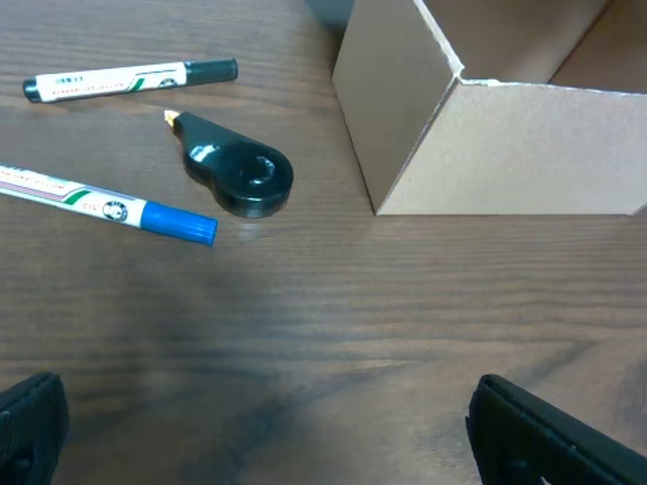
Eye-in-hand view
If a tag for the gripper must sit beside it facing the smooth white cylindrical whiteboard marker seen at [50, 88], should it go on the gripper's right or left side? left
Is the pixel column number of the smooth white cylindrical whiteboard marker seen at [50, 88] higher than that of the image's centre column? no
